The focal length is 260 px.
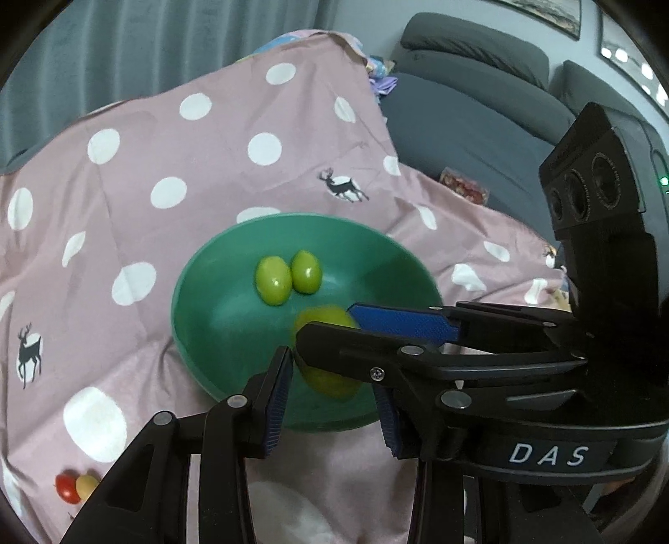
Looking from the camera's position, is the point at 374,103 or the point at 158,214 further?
the point at 374,103

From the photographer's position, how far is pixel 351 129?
47.0cm

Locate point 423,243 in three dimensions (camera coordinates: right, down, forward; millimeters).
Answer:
(153, -71, 410)

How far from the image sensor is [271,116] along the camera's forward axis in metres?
0.43

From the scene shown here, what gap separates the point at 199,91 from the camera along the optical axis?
1.181ft

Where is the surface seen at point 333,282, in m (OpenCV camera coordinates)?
(0.001, -0.004, 0.284)

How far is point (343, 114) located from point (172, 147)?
0.35m

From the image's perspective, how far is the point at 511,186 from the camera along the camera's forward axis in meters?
0.49

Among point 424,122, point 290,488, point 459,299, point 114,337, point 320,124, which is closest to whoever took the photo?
point 290,488

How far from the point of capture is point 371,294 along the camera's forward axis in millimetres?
270

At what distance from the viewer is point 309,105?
43.4 cm

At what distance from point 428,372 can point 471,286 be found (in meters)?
0.34

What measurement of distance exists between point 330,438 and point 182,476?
0.15 m

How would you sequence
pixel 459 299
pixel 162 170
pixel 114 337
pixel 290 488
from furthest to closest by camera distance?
1. pixel 162 170
2. pixel 459 299
3. pixel 114 337
4. pixel 290 488

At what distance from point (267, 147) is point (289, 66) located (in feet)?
0.70

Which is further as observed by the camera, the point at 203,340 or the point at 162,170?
the point at 162,170

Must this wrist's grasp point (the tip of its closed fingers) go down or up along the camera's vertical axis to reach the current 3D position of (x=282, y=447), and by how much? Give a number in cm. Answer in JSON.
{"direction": "down", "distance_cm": 8.5}

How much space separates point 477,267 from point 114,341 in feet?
1.70

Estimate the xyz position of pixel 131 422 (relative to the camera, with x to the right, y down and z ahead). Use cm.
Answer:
(-17.0, 11.6, 14.5)

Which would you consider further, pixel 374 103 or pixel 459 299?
pixel 374 103

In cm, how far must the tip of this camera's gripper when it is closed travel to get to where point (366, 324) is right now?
2.3

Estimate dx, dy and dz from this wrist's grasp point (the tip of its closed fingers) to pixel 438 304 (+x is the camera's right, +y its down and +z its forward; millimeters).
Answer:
(83, -20, 59)

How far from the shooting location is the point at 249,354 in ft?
0.71

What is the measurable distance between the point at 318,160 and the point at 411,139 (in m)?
0.27

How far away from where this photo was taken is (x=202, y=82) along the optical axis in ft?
1.18

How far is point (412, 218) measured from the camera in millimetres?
427

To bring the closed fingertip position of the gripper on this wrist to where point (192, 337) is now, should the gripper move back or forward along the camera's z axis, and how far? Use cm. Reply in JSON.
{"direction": "forward", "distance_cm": 3.6}
